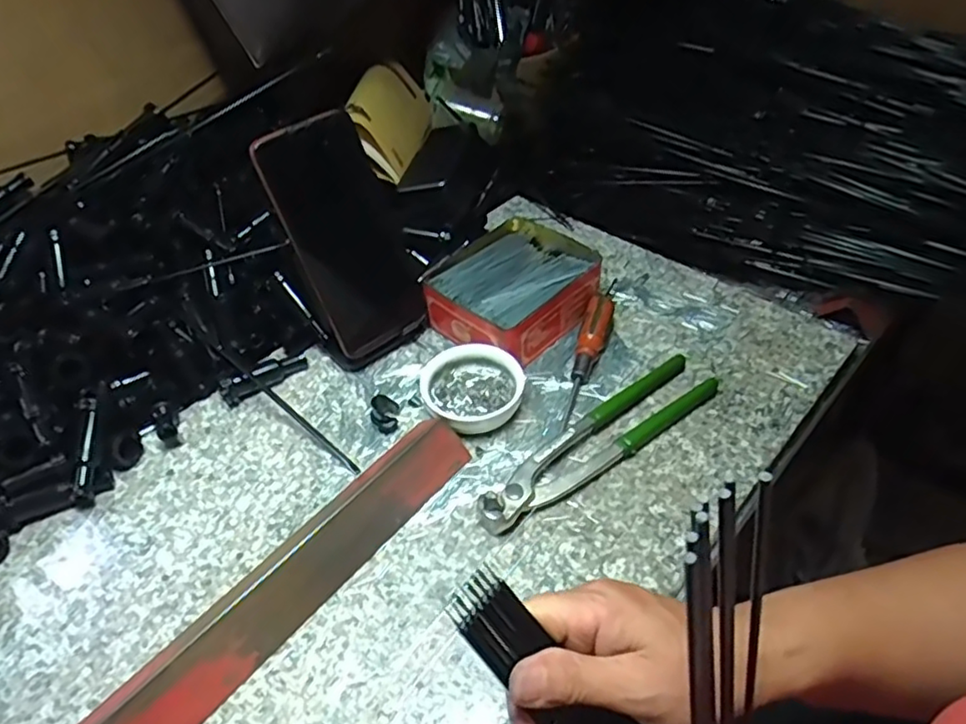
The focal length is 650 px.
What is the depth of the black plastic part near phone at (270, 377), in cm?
50.0
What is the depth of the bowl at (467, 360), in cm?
47.0
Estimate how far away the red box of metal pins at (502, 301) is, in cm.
53.2
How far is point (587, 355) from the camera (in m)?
0.479
